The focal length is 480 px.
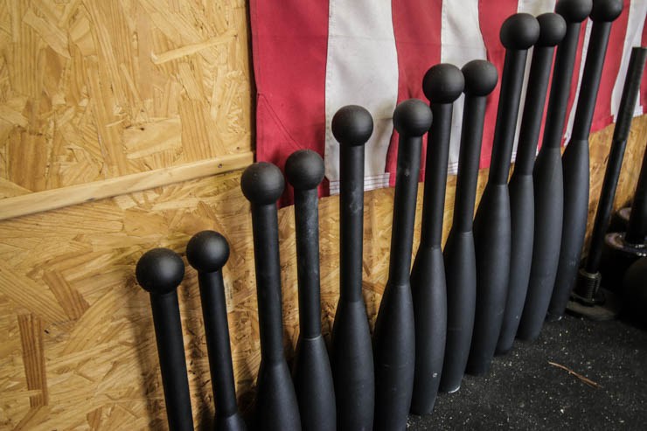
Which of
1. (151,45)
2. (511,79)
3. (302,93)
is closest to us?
(151,45)

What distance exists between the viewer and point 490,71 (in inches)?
36.5

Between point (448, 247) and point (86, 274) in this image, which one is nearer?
point (86, 274)

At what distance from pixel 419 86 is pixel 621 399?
0.92 m

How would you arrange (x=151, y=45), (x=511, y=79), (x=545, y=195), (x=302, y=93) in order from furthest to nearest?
(x=545, y=195) > (x=511, y=79) > (x=302, y=93) > (x=151, y=45)

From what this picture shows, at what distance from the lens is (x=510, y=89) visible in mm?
1012

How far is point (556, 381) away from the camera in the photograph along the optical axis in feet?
4.13

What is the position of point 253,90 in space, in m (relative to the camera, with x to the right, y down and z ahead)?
(-0.12, -0.21, 0.82)

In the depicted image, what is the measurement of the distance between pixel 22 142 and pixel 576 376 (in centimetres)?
135

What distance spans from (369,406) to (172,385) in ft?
1.41

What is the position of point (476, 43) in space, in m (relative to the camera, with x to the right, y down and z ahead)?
(0.34, -0.38, 1.07)

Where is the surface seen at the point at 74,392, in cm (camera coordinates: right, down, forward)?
(-41, 29, 80)

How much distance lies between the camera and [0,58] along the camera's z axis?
0.61 meters

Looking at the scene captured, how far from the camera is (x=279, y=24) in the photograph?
31.1 inches

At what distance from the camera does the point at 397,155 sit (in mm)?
967

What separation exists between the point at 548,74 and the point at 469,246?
1.35 ft

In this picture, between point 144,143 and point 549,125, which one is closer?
point 144,143

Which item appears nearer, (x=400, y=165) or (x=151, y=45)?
(x=151, y=45)

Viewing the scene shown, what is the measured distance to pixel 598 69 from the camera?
1145 mm

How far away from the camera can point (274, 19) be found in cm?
78

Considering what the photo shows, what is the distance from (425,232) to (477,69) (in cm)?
34

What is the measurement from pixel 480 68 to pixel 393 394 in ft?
2.30

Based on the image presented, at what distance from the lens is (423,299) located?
3.46 ft
